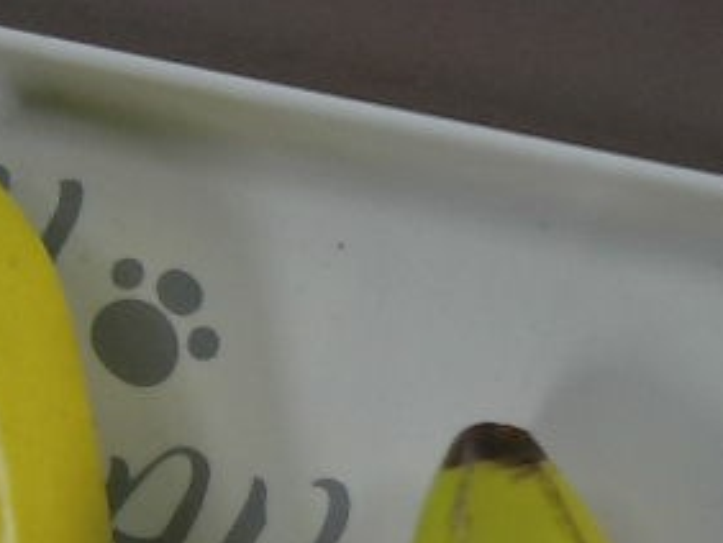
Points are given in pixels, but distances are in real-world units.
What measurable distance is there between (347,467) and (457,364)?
22mm

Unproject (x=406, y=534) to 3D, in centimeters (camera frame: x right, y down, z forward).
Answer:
(0.7, 3.9, 17.7)

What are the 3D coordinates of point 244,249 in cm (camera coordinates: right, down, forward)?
(-1.7, -0.3, 18.3)

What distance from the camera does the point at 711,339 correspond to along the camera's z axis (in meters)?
0.170

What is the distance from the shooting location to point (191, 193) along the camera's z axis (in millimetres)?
184

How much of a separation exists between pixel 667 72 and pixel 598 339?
0.041 m

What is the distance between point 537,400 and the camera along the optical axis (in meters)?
0.174

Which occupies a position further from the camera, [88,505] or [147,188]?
[147,188]

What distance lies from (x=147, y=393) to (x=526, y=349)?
0.189 ft

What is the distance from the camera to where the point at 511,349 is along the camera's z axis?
175mm

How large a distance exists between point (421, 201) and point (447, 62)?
2.2 centimetres

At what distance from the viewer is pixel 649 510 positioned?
17.1 centimetres

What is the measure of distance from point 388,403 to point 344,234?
0.086ft

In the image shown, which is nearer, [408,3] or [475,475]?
[475,475]

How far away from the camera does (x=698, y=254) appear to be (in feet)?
0.558

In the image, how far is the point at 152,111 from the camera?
0.184 m

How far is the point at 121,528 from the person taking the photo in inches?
7.27

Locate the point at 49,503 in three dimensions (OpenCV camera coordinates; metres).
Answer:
(-0.040, 0.030, 0.159)

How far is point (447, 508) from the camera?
15.0 cm

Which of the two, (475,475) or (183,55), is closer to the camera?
(475,475)

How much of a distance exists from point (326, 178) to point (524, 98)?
3.2 centimetres
